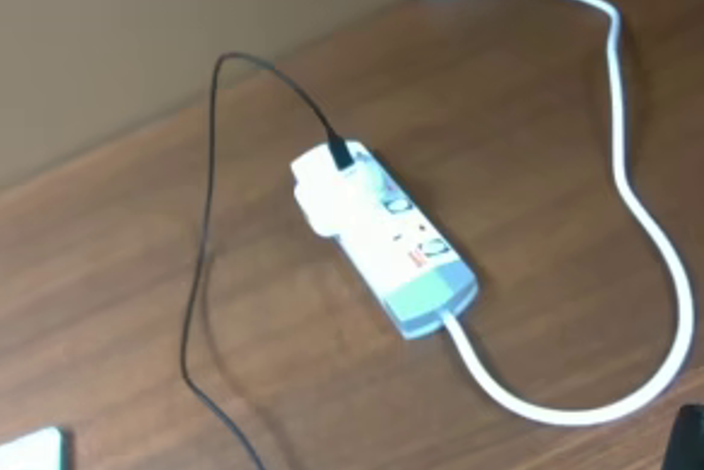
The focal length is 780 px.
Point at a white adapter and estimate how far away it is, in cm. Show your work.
Position in the image: (355, 203)
Edges: (351, 259), (416, 204)
Span in the image = sqrt((416 - 351)^2 + (259 - 204)^2) = 85 px
Real span: about 6.7 cm
Depth = focal length * real span / span in the image = 780 * 6.7 / 85 = 61.5 cm
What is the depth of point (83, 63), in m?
0.790
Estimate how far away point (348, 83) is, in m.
0.791
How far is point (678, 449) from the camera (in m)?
0.092
